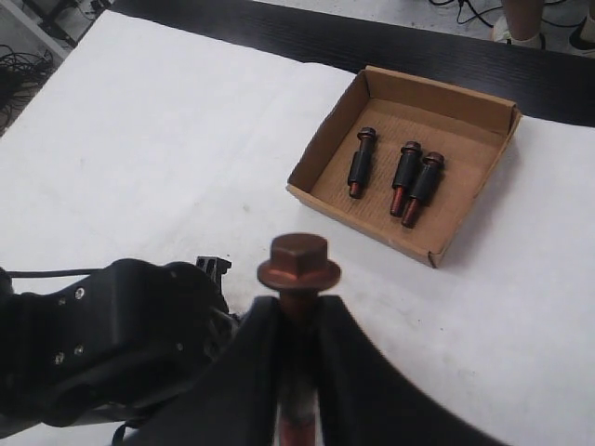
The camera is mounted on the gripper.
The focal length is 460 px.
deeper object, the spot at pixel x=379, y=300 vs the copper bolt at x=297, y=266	the spot at pixel x=379, y=300
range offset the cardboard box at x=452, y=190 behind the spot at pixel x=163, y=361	0.20 m
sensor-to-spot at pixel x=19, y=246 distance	0.59 m
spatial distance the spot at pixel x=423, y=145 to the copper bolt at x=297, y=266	0.37 m
